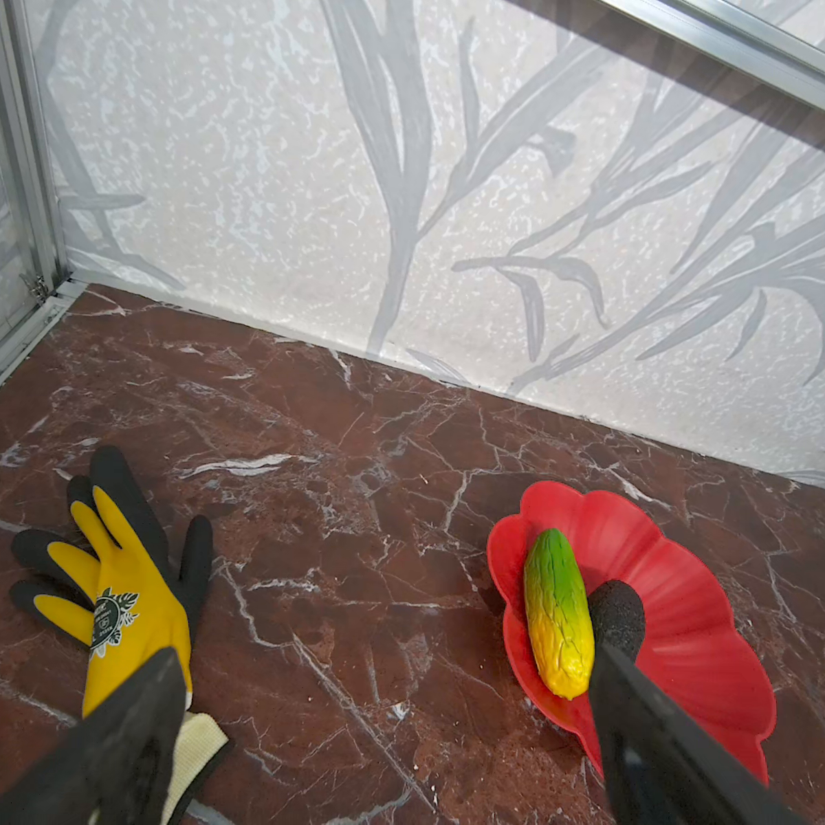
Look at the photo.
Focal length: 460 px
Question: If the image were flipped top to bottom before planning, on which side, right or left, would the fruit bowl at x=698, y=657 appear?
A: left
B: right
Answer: B

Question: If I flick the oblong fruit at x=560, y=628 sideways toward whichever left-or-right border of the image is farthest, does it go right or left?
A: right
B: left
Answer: B

